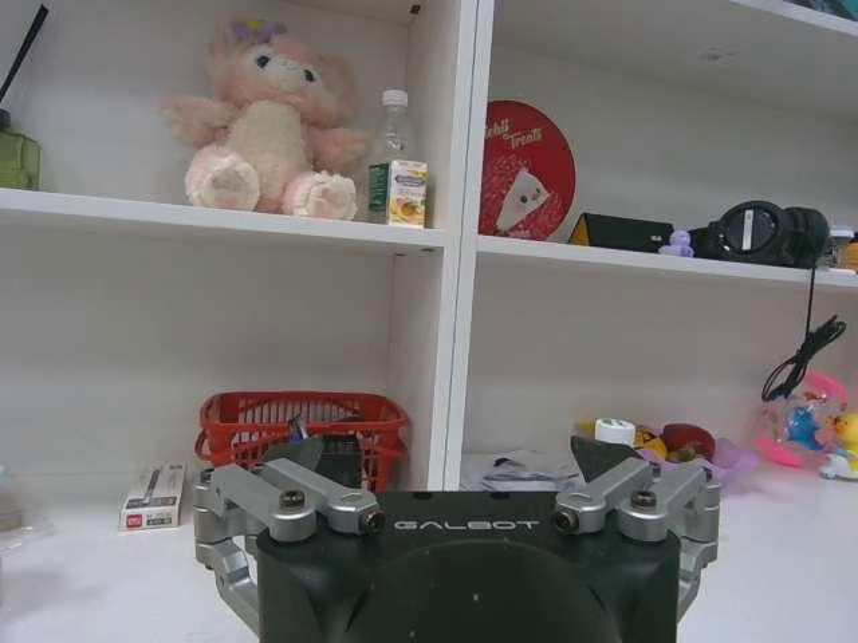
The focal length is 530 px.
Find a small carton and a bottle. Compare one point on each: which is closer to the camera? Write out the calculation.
Small carton: at (150, 508), depth ≈ 56.7 cm
Bottle: at (394, 144), depth ≈ 63.8 cm
Compare the depths: 56.7 < 63.8
Closer: small carton
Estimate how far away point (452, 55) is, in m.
0.57
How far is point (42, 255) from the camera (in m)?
0.66
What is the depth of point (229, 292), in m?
0.73
